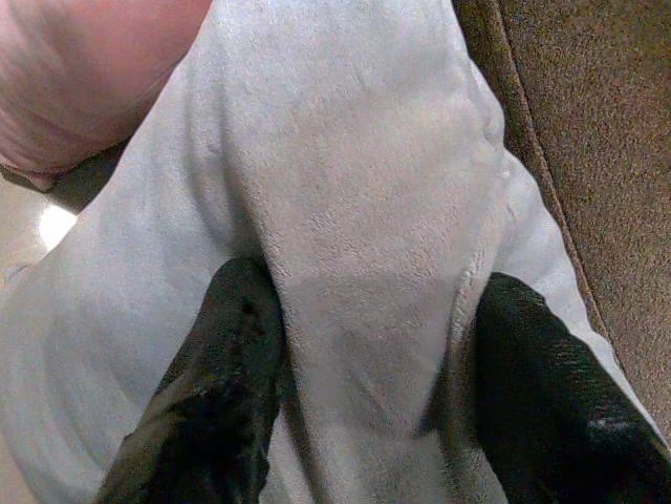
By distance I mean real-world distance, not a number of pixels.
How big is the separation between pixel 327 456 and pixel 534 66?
0.146 metres

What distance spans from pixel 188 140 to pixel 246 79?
0.069 ft

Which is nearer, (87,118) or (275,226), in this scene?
(275,226)

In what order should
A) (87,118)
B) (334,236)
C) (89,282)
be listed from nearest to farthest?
(334,236) < (89,282) < (87,118)

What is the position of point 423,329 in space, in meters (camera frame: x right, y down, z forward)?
(0.017, 0.015, 0.080)

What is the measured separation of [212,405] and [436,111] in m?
0.070

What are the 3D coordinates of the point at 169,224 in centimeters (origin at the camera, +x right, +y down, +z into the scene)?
(-4.0, -0.6, 10.3)

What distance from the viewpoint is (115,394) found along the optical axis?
11.1 cm

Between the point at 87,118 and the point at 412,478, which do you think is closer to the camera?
the point at 412,478

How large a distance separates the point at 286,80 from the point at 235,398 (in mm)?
60

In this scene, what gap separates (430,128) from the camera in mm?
87

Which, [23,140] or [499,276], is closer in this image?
[499,276]

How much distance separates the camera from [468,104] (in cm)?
9.3

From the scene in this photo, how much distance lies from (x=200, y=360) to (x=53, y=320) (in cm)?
9.0

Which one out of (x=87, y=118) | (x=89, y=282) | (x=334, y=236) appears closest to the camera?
(x=334, y=236)

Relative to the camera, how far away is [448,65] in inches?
3.62

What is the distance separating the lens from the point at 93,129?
29.1 centimetres

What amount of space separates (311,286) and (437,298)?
0.93 inches

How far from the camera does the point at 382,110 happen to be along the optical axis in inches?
3.37

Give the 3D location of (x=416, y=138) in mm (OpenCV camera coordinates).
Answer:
(17, -22, 85)

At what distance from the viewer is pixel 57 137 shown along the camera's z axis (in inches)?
11.92

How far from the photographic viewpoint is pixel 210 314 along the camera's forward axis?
7.4 centimetres

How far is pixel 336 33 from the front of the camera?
0.085m
